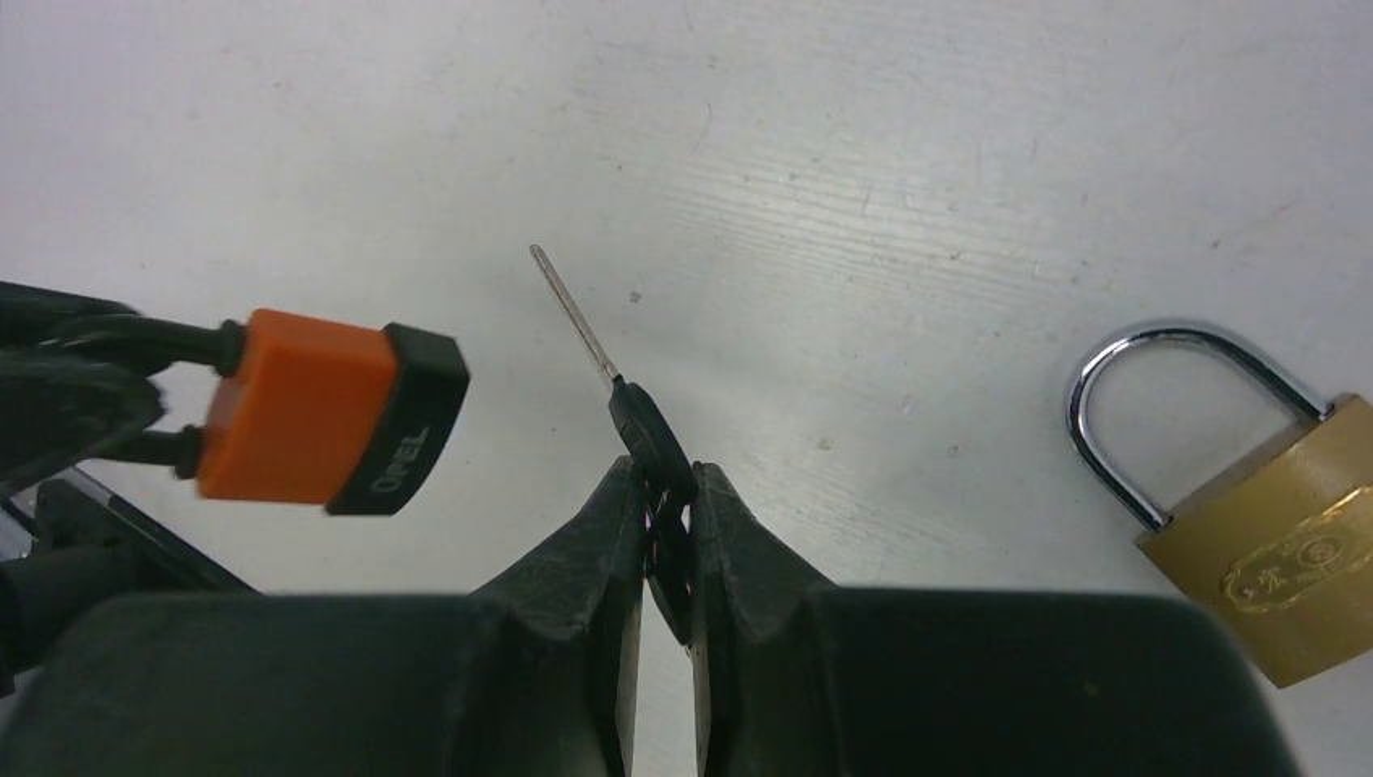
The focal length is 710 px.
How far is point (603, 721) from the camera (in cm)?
6.1
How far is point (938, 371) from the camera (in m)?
0.236
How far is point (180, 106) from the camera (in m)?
0.397
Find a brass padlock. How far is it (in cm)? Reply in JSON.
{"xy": [1260, 546], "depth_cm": 18.7}
